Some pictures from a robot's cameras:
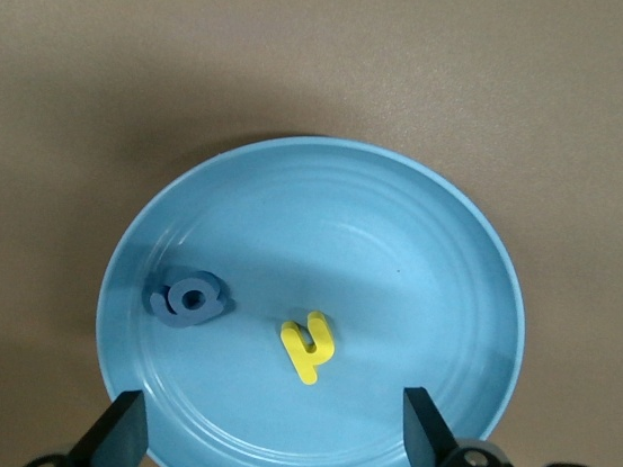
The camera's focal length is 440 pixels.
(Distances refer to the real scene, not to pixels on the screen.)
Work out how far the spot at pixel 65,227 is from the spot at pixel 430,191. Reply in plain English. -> distance from the spot at pixel 65,227 to the spot at pixel 430,191 is roughly 172 mm
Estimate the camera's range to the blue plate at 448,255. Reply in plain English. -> Seen from the camera, the blue plate at 448,255 lies at a depth of 209 mm.
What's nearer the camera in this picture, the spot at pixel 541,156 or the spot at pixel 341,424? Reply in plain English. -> For the spot at pixel 541,156 versus the spot at pixel 341,424, closer to the camera is the spot at pixel 541,156.
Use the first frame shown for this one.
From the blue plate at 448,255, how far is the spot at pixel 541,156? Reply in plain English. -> The Euclidean distance from the blue plate at 448,255 to the spot at pixel 541,156 measures 62 mm.
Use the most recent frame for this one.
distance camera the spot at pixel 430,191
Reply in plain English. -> The distance from the camera to the spot at pixel 430,191 is 189 mm.
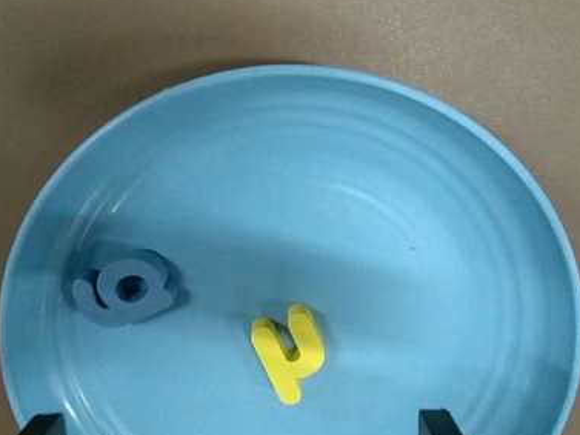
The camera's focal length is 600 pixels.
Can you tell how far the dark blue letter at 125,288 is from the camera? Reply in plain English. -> Along the camera's viewing axis, the dark blue letter at 125,288 is 212 mm out.
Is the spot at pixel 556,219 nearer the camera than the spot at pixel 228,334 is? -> yes
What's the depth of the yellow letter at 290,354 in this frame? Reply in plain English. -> The distance from the camera to the yellow letter at 290,354 is 219 mm.
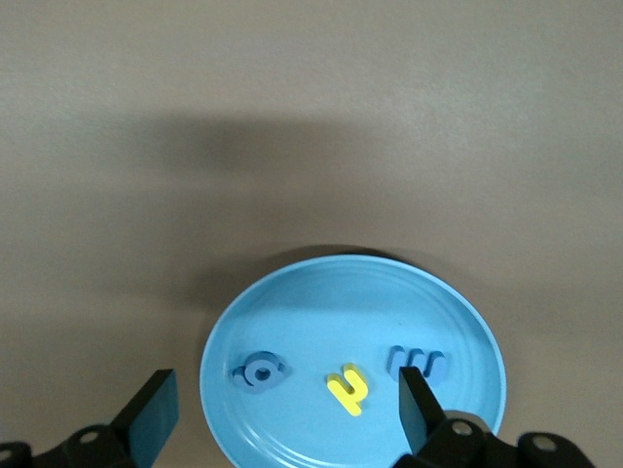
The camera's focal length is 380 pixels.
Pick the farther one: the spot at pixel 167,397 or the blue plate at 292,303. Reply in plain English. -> Comparing how far the spot at pixel 167,397 and the blue plate at 292,303 are from the camera, the farther is the blue plate at 292,303.
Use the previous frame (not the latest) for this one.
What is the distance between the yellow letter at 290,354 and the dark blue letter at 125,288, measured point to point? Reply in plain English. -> Going straight from the yellow letter at 290,354 to the dark blue letter at 125,288 covers 64 mm.
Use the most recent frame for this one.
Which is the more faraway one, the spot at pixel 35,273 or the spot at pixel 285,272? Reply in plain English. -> Of the spot at pixel 35,273 and the spot at pixel 285,272, the more distant from the viewpoint is the spot at pixel 35,273.
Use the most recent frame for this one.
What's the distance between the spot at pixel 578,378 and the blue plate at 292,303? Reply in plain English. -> distance from the spot at pixel 578,378 to the blue plate at 292,303 is roughly 202 mm
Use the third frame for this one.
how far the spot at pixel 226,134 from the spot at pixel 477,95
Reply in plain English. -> Straight-line distance, the spot at pixel 226,134 to the spot at pixel 477,95: 149 mm.
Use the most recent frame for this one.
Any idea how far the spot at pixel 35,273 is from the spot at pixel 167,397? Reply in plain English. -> The real-world distance between the spot at pixel 35,273 and the spot at pixel 167,397 is approximately 190 mm.
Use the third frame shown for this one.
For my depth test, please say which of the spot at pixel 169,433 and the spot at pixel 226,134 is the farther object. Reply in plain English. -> Of the spot at pixel 169,433 and the spot at pixel 226,134, the more remote from the camera is the spot at pixel 226,134.
